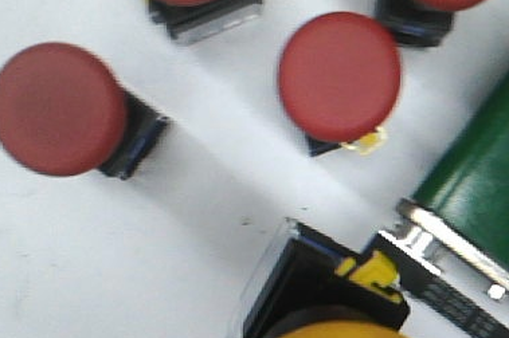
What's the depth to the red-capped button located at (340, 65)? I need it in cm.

19.8 centimeters.

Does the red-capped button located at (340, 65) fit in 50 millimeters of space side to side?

Yes.

